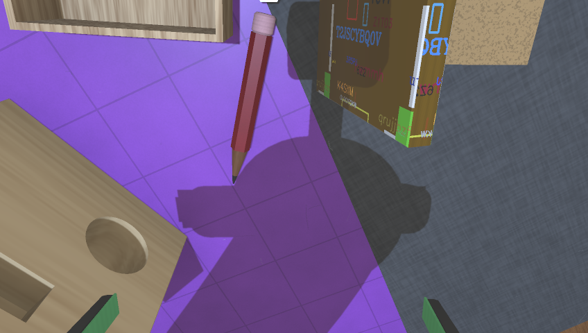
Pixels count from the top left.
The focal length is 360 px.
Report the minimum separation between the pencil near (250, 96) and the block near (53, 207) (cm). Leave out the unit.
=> 4.9
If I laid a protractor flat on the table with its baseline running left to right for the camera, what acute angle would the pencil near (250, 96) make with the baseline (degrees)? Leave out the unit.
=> 77
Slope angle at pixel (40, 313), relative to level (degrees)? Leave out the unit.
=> 90
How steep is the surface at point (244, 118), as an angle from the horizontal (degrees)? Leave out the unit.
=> 1
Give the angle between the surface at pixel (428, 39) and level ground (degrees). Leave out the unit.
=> 14
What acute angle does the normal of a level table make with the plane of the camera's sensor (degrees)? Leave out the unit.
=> 66
